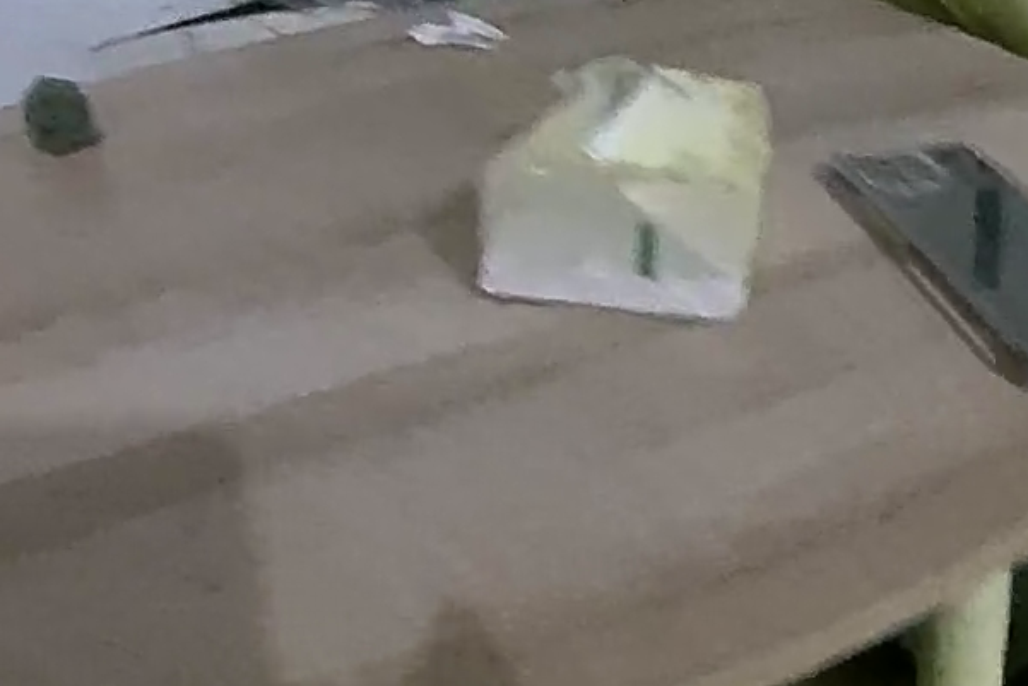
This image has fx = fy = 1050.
If the camera were centred on the grey phone and should pan to centre the pale yellow wrapped pack, which pan direction would be an error, left or right?
Right
If the arm must grab whichever item is horizontally nearer the right edge of the image, which does it take, the pale yellow wrapped pack or the grey phone?
The grey phone
